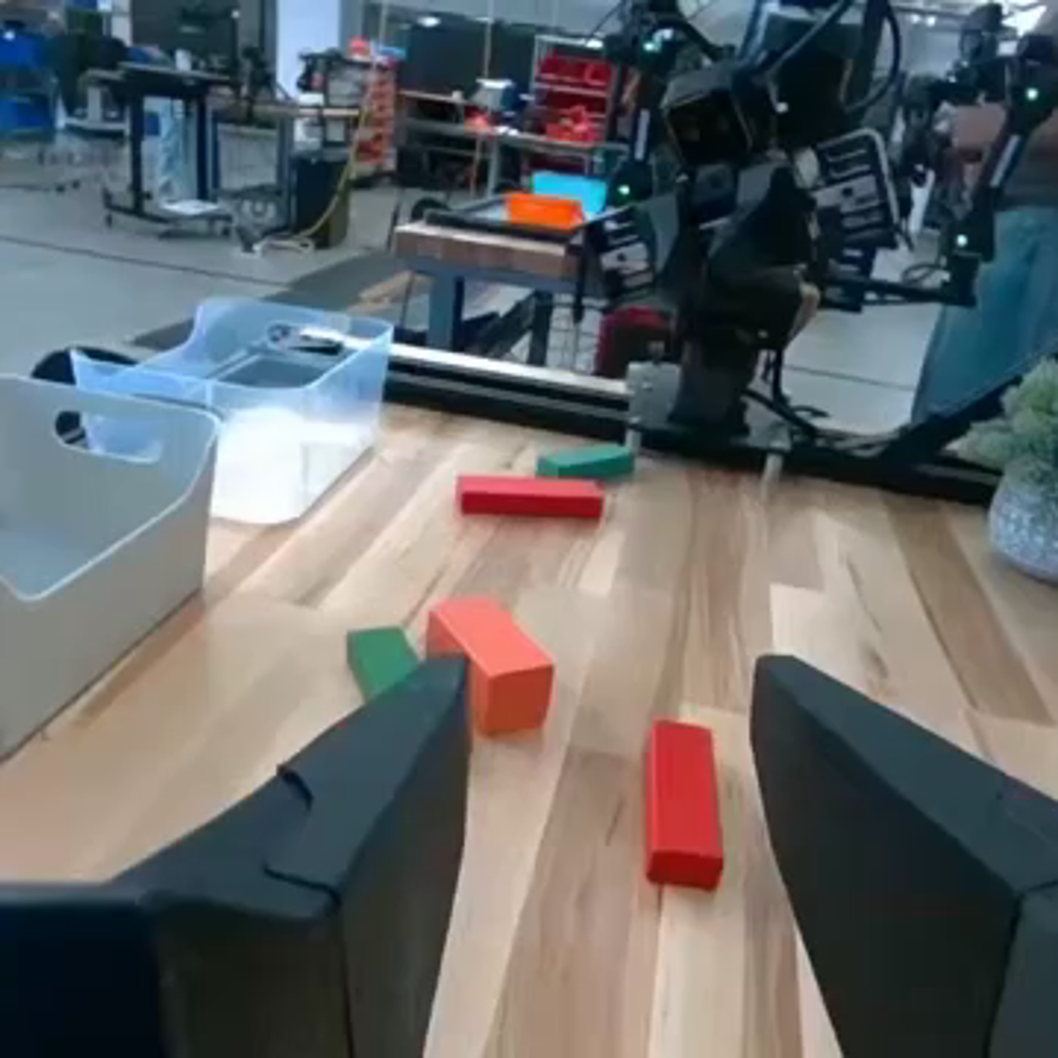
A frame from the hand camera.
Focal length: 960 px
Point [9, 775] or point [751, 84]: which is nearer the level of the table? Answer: Point [9, 775] is lower.
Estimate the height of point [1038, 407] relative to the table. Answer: It's 104 mm up.
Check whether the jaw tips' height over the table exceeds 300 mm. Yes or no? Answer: no
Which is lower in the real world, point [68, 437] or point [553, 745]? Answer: It's point [553, 745].
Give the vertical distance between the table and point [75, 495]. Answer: Its height is 26 mm.
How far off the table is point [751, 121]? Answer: Its height is 237 mm.
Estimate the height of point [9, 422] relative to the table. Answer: It's 57 mm up.
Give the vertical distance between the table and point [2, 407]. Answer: It's 64 mm up.
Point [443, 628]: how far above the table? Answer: It's 24 mm up.
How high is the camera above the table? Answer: The camera is at 231 mm.
